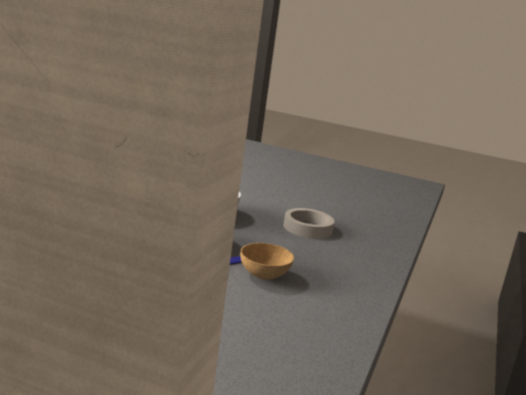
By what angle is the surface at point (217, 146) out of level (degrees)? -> 90
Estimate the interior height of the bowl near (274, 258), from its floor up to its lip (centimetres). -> 3.5
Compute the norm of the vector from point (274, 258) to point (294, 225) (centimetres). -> 16.7
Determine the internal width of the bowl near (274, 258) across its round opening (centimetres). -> 8.1
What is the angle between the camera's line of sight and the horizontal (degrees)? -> 19
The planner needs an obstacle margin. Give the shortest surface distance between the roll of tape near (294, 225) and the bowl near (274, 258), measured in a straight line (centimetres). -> 15.5
